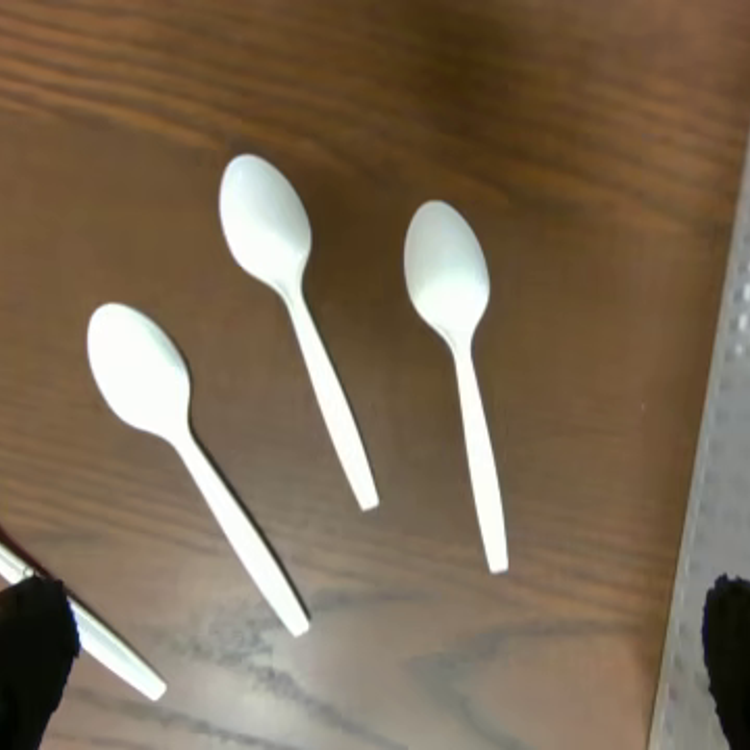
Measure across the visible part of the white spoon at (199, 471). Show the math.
True size ≈ 17.0 cm
Opposite edges: (100, 306), (296, 633)
Apparent size = sqrt((296 - 100)^2 + (633 - 306)^2) = 381 px
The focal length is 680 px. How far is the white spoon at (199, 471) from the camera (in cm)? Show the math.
Distance = focal length * true size / apparent size = 680 * 17.0 / 381 = 30.3 cm
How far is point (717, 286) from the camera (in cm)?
31.7
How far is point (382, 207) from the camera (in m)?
0.311
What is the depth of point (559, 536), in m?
0.307
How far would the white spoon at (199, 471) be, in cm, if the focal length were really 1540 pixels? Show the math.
Distance = focal length * true size / apparent size = 1540 * 17.0 / 381 = 68.7 cm
